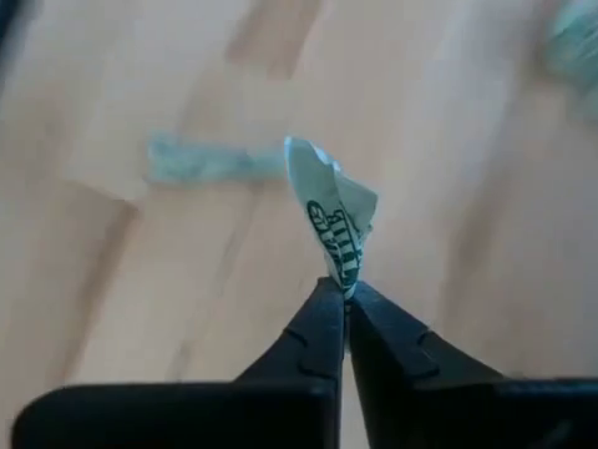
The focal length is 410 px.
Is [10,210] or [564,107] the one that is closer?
[564,107]

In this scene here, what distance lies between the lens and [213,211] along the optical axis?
166 millimetres

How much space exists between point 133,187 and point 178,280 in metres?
0.04

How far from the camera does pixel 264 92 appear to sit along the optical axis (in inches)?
6.73

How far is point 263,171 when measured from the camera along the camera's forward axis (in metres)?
0.17

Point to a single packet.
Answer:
[334,225]

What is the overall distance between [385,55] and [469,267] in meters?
0.09

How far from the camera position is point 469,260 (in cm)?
14.6

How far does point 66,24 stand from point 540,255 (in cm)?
22.9

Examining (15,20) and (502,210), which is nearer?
(502,210)

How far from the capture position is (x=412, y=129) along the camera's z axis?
0.16 metres

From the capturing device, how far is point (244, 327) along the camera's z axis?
0.16 m

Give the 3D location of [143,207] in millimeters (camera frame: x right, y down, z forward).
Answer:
(-65, -7, 172)

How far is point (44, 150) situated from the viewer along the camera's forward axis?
18.5 cm

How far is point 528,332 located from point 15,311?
203 mm

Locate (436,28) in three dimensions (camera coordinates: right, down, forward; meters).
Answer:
(0.056, -0.080, 0.163)

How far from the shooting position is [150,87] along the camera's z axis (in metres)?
0.18

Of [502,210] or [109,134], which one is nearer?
[502,210]
